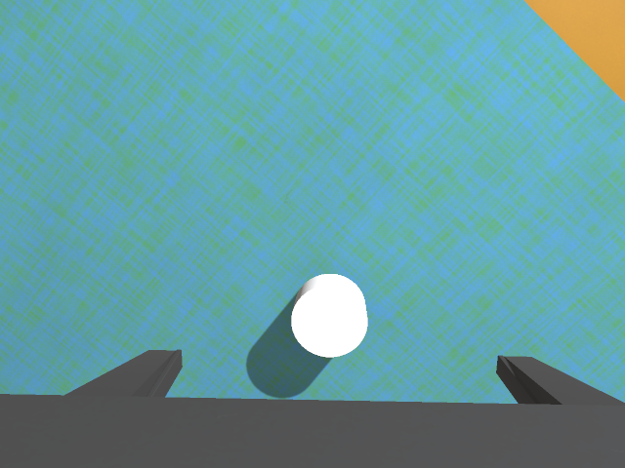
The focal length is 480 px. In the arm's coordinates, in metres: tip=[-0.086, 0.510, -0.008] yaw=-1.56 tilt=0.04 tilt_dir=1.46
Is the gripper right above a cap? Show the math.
Cap: at (329, 316)
Where the gripper would land: (338, 269)
Offset right in the picture: about -0.003 m
Offset up in the picture: about -0.014 m
Picture right, in the arm's axes = (cos(yaw), sin(yaw)) = (cos(-1.56), sin(-1.56)) = (0.011, -1.000)
Picture up, in the arm's axes = (-sin(yaw), cos(yaw)) = (1.000, 0.011)
Move = offset right * picture right + offset up * picture up = -0.003 * (0.011, -1.000) + (-0.014) * (1.000, 0.011) = (-0.014, 0.003) m
Target = tip + move = (-0.086, 0.510) + (-0.014, 0.003) = (-0.100, 0.513) m
Distance to move = sqrt((-0.014)^2 + 0.003^2) = 0.014 m
Lined up (within 0.02 m)? 0.014 < 0.02, so yes
